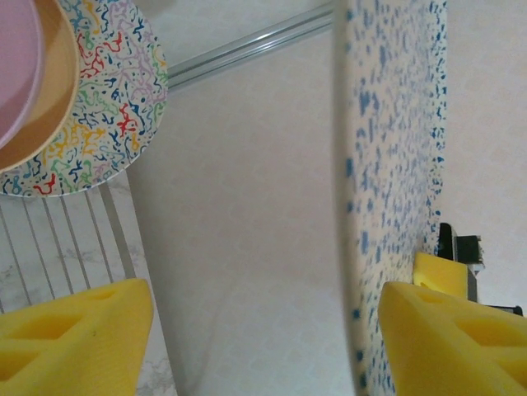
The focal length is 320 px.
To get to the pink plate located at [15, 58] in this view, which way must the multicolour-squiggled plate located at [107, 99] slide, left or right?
Left
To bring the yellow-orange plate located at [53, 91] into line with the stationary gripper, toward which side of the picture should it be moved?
Right
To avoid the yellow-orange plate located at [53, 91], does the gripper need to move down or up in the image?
Down
